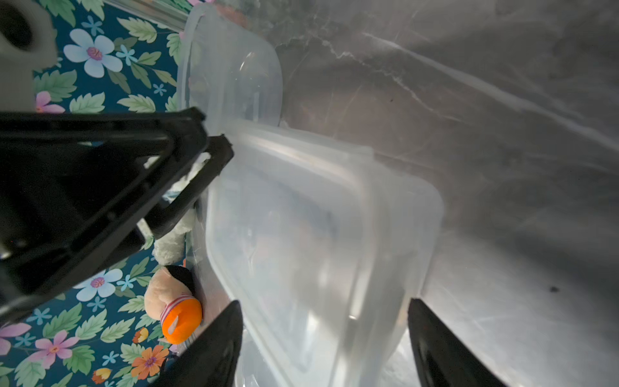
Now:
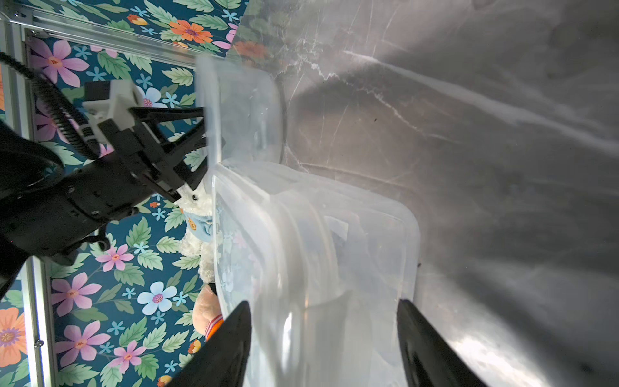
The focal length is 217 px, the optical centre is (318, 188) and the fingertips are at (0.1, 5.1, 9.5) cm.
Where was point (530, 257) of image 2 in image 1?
[520, 214]
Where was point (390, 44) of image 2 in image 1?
[414, 33]
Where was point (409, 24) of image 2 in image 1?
[435, 18]
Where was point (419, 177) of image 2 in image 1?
[432, 153]
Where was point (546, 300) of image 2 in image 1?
[531, 243]
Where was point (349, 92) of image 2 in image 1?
[365, 72]
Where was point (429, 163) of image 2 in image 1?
[442, 140]
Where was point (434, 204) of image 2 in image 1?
[444, 176]
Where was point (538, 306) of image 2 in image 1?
[525, 248]
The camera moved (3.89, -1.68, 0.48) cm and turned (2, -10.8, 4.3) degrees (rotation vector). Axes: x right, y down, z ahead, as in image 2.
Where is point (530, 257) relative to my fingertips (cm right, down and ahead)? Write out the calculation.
In image 1: (520, 214)
Lens distortion: small
Corrected for the turn = (520, 214) rotated by (-2, 10.8, -4.3) degrees = (617, 208)
Disparity in x = 617 - 530 = 87 px
Pixels from centre = 617 - 318 = 299 px
Depth = (focal length * move right - pixels from centre * move ahead) / disparity = (217 * 3.89 - 299 * 0.48) / 87 = (844.13 - 143.52) / 87 = 700.61 / 87 = 8.1 cm
Right of the camera ~ 7.9 cm
Down from the camera ~ 2.4 cm
Offset = (right, down, depth) - fingertips = (7.9, 2.4, 8.1) - (0.1, 5.1, 9.5) = (7.8, -2.7, -1.4) cm
Between the fingers? no
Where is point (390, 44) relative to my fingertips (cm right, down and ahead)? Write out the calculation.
In image 1: (414, 33)
Lens distortion: small
Corrected for the turn = (414, 33) rotated by (-2, 10.8, -4.3) degrees = (451, 20)
Disparity in x = 451 - 390 = 61 px
Pixels from centre = 451 - 318 = 133 px
Depth = (focal length * move right - pixels from centre * move ahead) / disparity = (217 * 3.89 - 133 * 0.48) / 61 = (844.13 - 63.84) / 61 = 780.29 / 61 = 12.8 cm
Right of the camera ~ 4.2 cm
Down from the camera ~ -7.9 cm
Offset = (right, down, depth) - fingertips = (4.2, -7.9, 12.8) - (0.1, 5.1, 9.5) = (4.1, -13.0, 3.3) cm
Between the fingers? no
